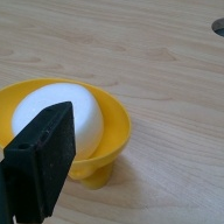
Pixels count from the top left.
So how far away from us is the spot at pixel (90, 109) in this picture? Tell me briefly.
The range from the camera to the spot at pixel (90, 109) is 184 millimetres.
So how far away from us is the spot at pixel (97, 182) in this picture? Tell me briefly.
The range from the camera to the spot at pixel (97, 182) is 206 millimetres.
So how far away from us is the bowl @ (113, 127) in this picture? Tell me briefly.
The range from the camera to the bowl @ (113, 127) is 197 millimetres.
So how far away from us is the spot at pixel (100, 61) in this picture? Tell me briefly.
The range from the camera to the spot at pixel (100, 61) is 320 millimetres.
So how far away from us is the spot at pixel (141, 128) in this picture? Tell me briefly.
The range from the camera to the spot at pixel (141, 128) is 243 millimetres.
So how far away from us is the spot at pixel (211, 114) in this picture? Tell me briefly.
The range from the camera to the spot at pixel (211, 114) is 240 millimetres.
